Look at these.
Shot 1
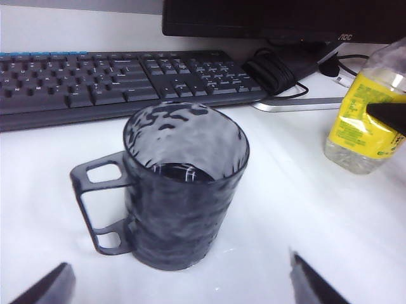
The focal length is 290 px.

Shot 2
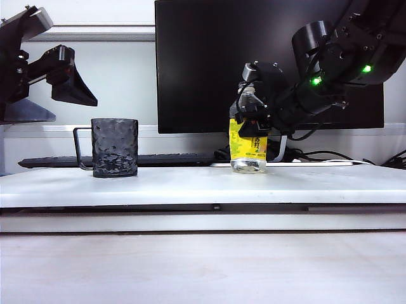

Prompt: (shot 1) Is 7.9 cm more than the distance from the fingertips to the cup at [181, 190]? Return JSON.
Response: {"answer": true}

